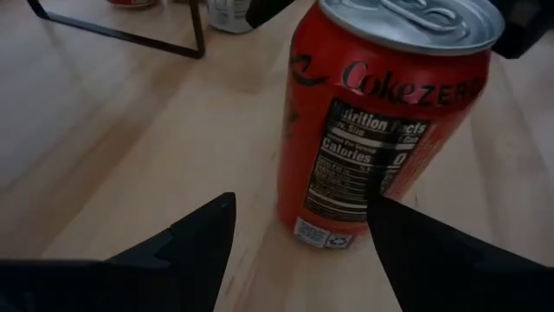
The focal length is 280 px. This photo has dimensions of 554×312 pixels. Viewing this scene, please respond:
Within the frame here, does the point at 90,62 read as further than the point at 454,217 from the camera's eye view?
Yes

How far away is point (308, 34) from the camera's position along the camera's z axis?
0.263 feet

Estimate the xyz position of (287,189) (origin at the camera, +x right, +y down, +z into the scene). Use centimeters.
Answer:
(0.4, 1.4, 13.0)

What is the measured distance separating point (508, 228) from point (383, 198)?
0.138 meters

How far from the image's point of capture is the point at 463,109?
0.077 metres

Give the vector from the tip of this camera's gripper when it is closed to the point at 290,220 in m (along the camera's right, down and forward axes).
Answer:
(-0.004, 0.013, 0.037)

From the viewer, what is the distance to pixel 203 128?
213 mm

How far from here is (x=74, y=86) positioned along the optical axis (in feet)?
0.767

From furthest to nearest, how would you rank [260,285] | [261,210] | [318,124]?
[261,210]
[260,285]
[318,124]

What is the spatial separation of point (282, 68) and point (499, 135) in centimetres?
19.7

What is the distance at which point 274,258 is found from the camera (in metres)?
0.155

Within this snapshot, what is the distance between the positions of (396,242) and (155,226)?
133 mm

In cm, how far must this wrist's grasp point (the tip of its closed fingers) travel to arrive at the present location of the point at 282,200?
3.6

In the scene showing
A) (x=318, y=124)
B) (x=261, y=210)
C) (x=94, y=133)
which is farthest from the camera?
(x=94, y=133)

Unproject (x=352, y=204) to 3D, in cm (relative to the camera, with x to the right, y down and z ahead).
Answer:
(2.9, 1.8, 11.2)

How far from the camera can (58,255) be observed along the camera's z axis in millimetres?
148

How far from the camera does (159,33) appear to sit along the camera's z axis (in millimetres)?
297

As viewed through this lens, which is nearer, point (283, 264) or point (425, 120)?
point (425, 120)

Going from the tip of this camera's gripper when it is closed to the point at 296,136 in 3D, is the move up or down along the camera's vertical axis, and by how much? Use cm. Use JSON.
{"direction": "up", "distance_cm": 2.7}

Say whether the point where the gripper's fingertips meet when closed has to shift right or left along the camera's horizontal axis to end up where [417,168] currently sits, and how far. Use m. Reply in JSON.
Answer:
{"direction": "right", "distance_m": 0.039}

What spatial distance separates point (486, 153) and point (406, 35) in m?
0.201

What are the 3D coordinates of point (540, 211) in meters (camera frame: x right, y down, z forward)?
(0.176, 0.035, 0.187)

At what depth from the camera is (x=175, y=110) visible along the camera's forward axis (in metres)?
0.224

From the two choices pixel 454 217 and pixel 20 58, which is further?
pixel 20 58

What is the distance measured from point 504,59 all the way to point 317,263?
328 mm

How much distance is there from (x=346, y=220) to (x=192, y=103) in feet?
0.538

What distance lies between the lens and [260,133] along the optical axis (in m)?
0.214
